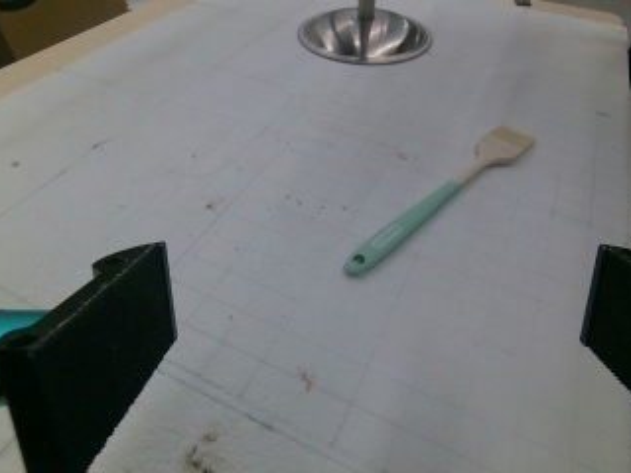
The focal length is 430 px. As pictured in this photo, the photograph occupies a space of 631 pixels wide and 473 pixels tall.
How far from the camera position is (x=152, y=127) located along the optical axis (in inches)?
13.83

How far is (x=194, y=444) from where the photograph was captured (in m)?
0.184

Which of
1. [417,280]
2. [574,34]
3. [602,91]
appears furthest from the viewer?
[574,34]

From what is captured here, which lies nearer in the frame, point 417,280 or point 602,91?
point 417,280

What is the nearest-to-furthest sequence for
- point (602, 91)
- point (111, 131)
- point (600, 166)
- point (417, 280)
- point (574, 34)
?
point (417, 280) < point (600, 166) < point (111, 131) < point (602, 91) < point (574, 34)

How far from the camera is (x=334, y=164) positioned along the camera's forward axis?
316 millimetres

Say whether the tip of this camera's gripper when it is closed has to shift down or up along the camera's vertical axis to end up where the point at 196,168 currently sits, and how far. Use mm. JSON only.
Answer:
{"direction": "up", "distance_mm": 57}

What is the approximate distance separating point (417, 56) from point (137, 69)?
0.279m

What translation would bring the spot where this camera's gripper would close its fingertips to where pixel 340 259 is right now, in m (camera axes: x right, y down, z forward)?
(0.000, 0.006, 0.141)

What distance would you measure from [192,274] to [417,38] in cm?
36.7

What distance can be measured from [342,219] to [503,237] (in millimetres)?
103

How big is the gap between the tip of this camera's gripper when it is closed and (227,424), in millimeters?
120

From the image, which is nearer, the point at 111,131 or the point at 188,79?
the point at 111,131

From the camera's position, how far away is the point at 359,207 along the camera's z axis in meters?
0.284

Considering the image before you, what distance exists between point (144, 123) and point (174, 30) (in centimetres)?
18.9

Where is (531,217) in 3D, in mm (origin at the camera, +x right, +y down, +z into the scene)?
(143, -12, 277)

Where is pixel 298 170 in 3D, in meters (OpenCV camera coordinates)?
(-0.012, -0.048, 0.311)

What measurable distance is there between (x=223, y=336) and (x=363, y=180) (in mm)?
148

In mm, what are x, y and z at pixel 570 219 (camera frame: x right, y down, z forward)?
(170, -11, 275)

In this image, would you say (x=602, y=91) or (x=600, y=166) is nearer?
(x=600, y=166)

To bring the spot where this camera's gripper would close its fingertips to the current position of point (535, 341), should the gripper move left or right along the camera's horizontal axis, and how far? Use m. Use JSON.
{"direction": "right", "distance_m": 0.098}

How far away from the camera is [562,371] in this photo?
0.667ft

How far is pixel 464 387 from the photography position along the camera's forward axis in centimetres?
19.9

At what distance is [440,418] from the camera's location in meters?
0.189

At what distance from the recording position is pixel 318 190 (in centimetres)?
29.7

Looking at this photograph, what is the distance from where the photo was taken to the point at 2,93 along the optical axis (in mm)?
392

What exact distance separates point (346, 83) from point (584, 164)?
0.703 ft
